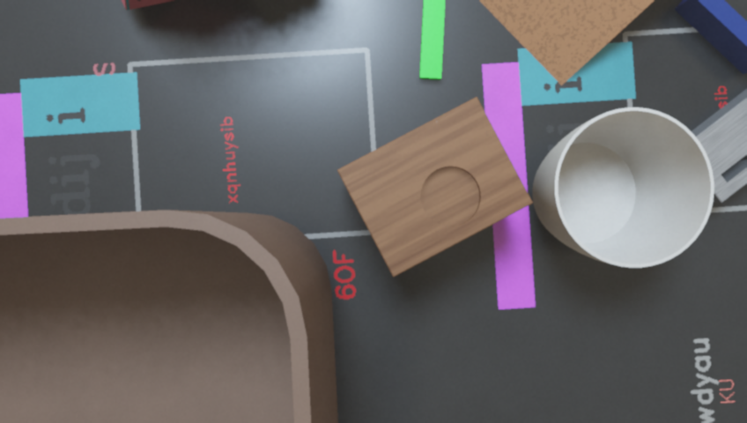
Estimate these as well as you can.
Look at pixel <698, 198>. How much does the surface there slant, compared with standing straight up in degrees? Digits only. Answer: 3
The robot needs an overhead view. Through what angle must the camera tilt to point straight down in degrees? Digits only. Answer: 1
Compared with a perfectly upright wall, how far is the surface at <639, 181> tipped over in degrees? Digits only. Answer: 14
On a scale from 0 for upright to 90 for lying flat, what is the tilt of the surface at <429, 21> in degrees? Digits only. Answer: 90
